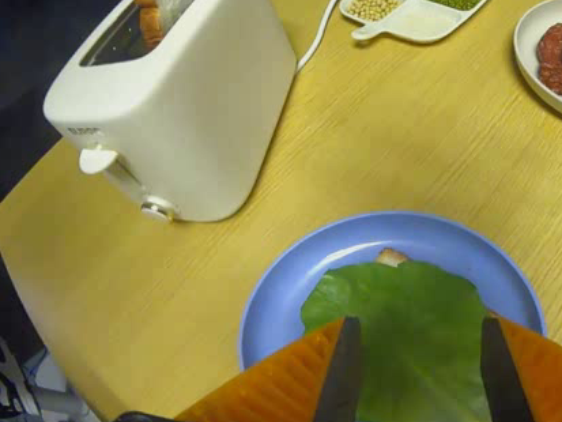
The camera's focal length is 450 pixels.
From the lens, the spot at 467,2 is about 41 cm away.
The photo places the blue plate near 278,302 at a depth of 31 cm.
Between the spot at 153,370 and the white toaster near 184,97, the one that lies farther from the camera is the spot at 153,370.
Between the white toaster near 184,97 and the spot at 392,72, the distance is 23 cm.
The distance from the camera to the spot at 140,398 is 35 cm.
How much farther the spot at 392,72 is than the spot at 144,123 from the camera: 14 cm.
